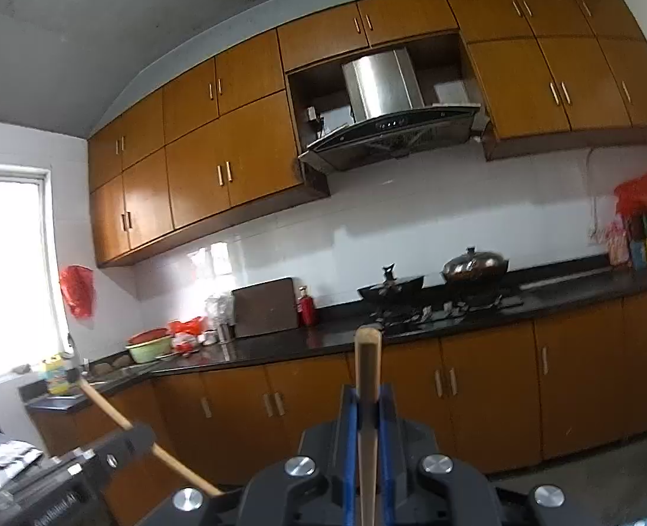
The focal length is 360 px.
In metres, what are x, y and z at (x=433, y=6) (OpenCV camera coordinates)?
(0.496, -1.323, 1.435)

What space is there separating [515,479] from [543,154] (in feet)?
5.369

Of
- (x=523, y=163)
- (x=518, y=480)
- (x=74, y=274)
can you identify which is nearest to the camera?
(x=518, y=480)

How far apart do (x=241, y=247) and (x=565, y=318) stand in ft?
5.863

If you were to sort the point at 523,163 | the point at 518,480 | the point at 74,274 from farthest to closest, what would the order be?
1. the point at 74,274
2. the point at 523,163
3. the point at 518,480

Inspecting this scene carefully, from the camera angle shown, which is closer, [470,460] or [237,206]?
[470,460]

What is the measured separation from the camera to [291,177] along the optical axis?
65.89 inches

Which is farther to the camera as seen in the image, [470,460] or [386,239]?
[386,239]

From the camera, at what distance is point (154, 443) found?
18.7 cm

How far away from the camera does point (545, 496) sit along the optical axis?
0.055 meters

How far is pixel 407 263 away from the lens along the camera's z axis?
1.875m

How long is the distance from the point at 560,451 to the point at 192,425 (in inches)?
70.43

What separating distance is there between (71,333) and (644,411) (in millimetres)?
3095

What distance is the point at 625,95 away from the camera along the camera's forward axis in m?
1.156

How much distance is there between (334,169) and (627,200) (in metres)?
1.591

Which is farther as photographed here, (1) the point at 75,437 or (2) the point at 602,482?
(1) the point at 75,437

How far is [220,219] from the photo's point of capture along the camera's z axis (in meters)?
1.954

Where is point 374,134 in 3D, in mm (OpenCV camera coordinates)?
(207, -561, 1500)

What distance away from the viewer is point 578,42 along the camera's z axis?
1214 millimetres

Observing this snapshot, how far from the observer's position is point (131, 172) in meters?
2.020

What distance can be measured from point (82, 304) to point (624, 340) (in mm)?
2861

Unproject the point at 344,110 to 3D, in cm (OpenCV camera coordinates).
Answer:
(10.1, -88.2, 195.8)

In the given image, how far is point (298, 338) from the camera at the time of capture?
1.720 m
